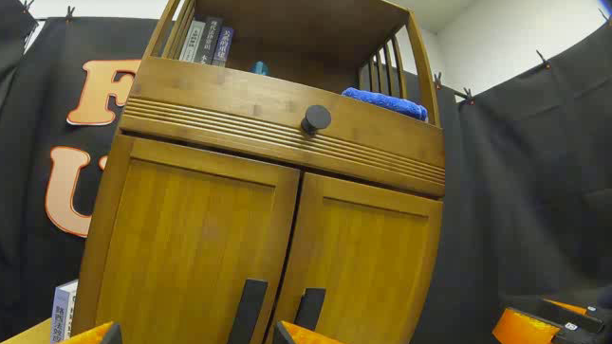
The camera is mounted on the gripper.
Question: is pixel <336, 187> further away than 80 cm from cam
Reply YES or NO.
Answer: NO

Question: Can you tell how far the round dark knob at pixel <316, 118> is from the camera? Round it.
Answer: 42 cm

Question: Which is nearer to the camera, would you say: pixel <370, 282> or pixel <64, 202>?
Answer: Pixel <370, 282>

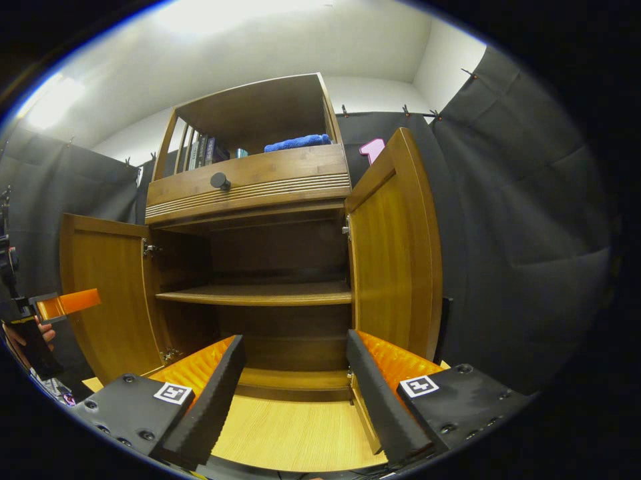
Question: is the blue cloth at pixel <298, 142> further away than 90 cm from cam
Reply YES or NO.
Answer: NO

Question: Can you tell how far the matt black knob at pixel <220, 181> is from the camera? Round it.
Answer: 48 cm

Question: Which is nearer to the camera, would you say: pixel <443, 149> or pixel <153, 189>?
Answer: Pixel <153, 189>

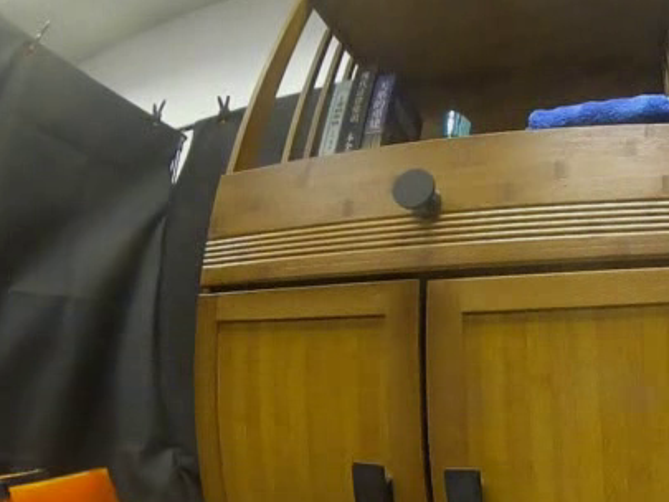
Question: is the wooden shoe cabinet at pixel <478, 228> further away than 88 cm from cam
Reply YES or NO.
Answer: NO

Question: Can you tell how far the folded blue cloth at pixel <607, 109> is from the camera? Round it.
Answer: 52 cm

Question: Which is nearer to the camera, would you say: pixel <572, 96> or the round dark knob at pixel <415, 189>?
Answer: The round dark knob at pixel <415, 189>

